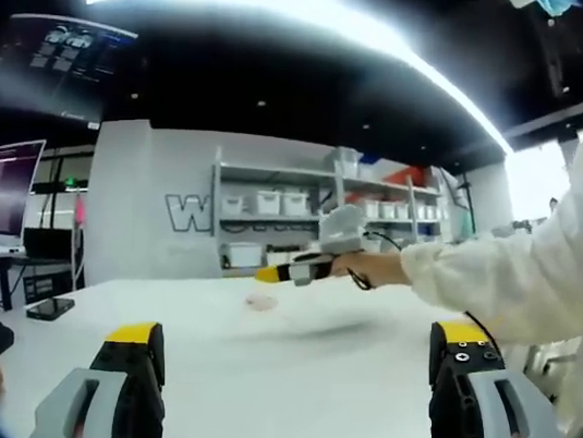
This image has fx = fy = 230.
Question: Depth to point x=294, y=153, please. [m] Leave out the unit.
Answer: 3.43

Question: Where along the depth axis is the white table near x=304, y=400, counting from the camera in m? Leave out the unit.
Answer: 0.16

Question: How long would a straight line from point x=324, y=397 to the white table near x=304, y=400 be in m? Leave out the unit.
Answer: 0.02

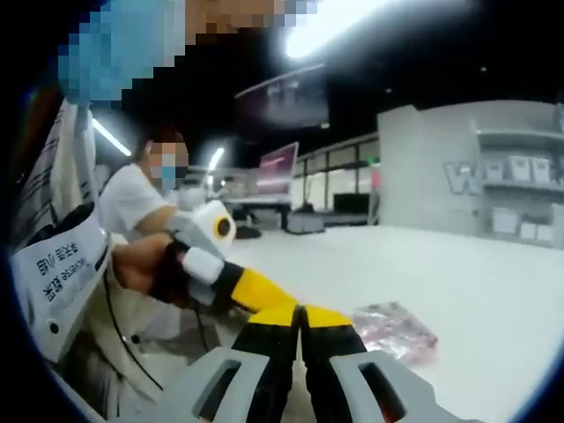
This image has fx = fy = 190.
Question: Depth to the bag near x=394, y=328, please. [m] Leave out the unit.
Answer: 0.14

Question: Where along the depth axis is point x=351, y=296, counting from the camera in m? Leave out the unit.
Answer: 0.22

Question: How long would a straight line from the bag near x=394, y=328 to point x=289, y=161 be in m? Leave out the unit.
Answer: 0.73

